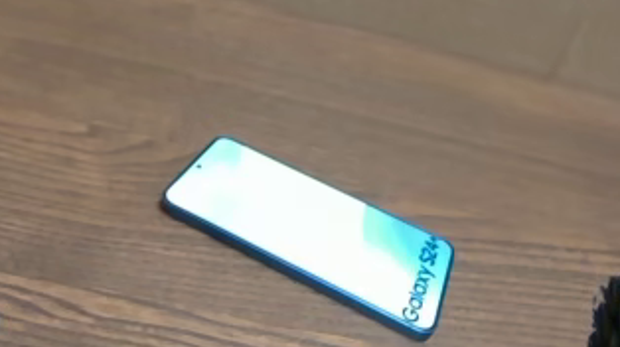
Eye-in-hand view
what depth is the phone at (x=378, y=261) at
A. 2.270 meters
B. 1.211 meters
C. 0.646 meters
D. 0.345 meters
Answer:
D
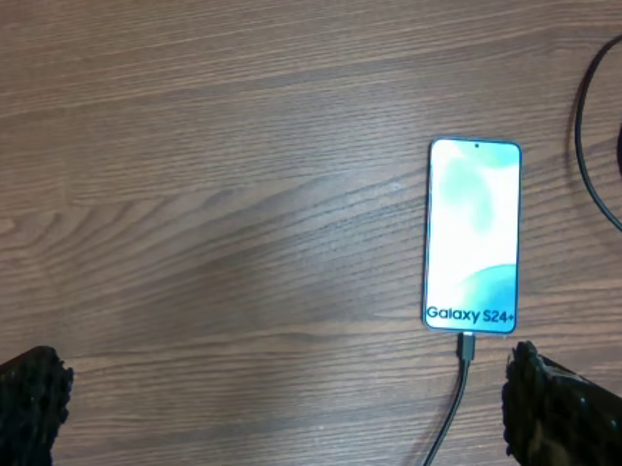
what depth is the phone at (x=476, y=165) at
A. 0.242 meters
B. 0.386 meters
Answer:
B
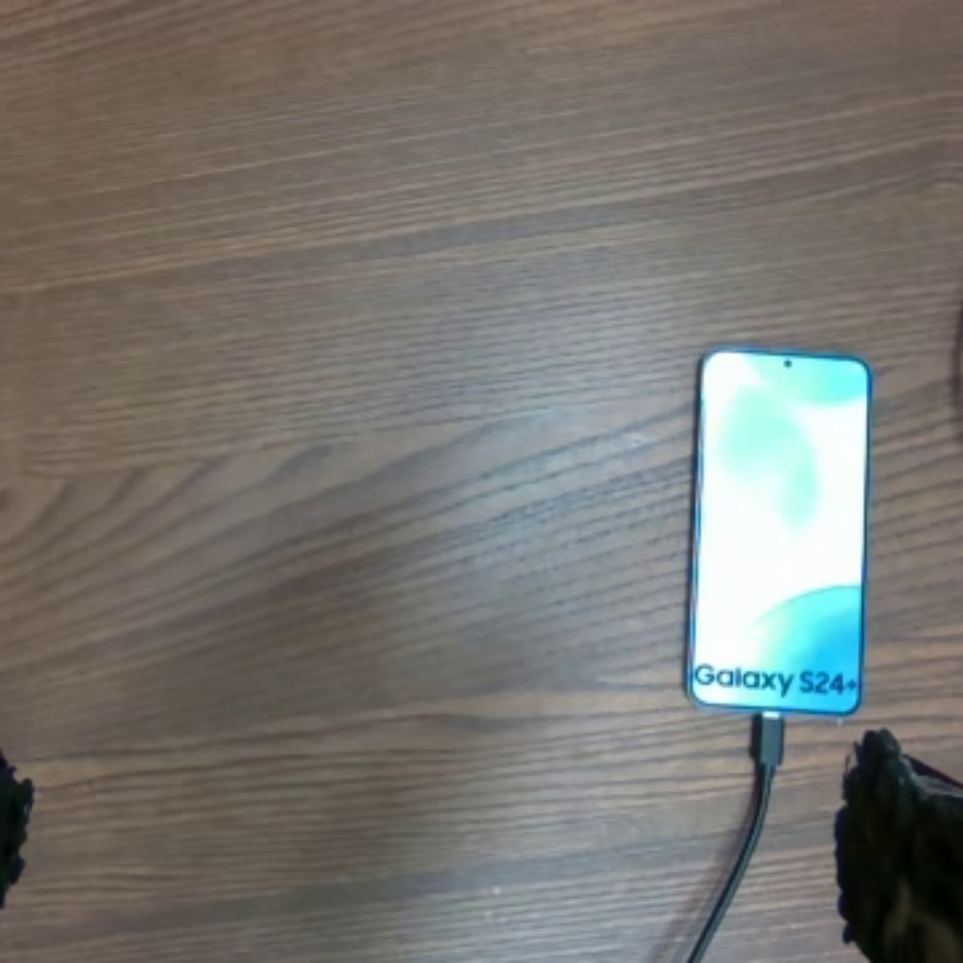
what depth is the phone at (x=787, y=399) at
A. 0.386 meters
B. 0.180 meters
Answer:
A
